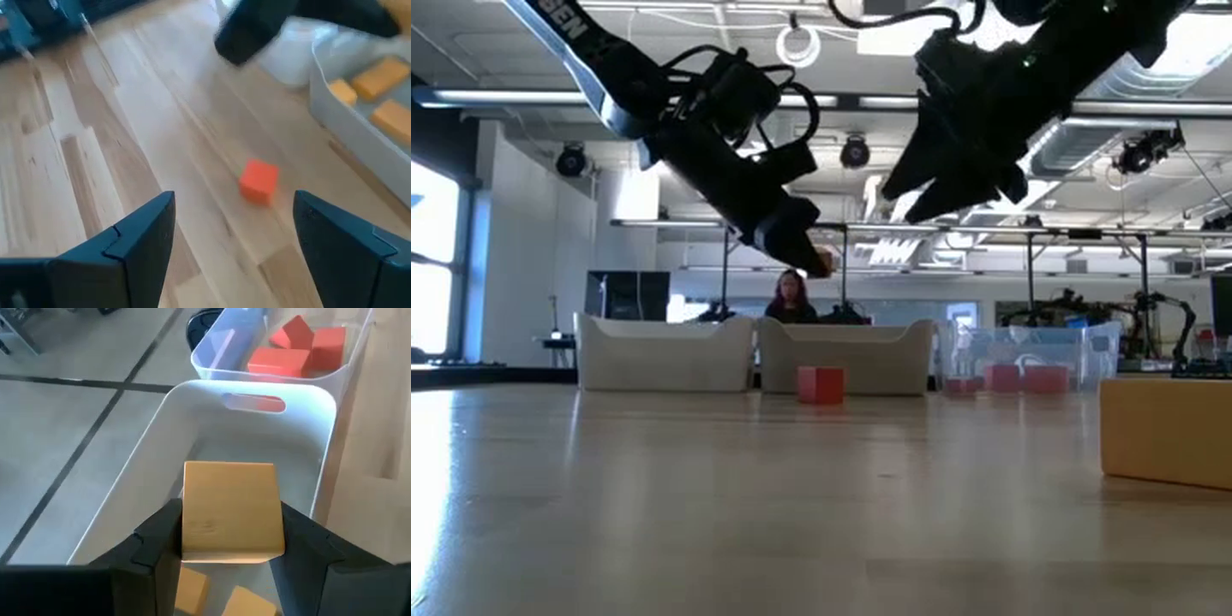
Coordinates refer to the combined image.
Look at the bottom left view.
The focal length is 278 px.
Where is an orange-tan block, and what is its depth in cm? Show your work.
Location: (232, 509)
Endpoints: (233, 462), (233, 563)
Size in the image = 563 - 462 = 101 px
Physical size ≈ 3.3 cm
Depth = focal length · physical size / size in the image = 278 · 3.3 / 101 = 9.1 cm
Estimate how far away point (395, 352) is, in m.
0.30
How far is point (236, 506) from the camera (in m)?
0.09
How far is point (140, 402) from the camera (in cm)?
189.1
